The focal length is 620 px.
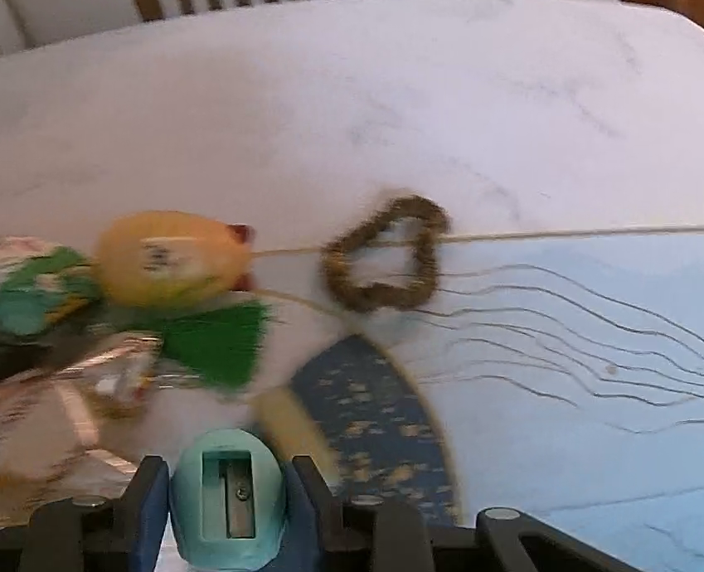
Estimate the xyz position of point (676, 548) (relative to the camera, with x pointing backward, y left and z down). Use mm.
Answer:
(-215, -139, 102)

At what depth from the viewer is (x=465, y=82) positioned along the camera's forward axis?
1.348 feet

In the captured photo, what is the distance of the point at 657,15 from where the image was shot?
472mm

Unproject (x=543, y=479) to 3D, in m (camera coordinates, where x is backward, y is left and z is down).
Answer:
(-0.240, -0.082, 0.077)

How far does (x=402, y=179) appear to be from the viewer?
354mm

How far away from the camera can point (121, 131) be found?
41.1 centimetres

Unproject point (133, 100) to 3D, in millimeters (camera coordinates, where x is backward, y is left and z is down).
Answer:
(-435, 161, -143)

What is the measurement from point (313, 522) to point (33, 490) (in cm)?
16.5

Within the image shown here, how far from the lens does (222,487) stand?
126 mm

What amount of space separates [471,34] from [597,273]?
0.239 m

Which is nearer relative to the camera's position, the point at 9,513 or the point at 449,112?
the point at 9,513

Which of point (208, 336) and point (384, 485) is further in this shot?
point (208, 336)

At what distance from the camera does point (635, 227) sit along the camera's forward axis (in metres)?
0.321

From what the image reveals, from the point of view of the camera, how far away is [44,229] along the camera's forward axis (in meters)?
0.355

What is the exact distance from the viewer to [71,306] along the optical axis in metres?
0.275

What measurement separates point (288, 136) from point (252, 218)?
0.243 feet

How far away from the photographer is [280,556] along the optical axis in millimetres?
226

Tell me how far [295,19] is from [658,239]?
33.5cm

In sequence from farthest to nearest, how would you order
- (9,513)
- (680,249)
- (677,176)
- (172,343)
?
1. (677,176)
2. (680,249)
3. (172,343)
4. (9,513)

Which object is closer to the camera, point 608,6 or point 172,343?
point 172,343

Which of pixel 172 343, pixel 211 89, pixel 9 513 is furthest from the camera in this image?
pixel 211 89

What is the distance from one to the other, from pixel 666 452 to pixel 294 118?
0.296 m

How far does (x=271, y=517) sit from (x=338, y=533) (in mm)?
33
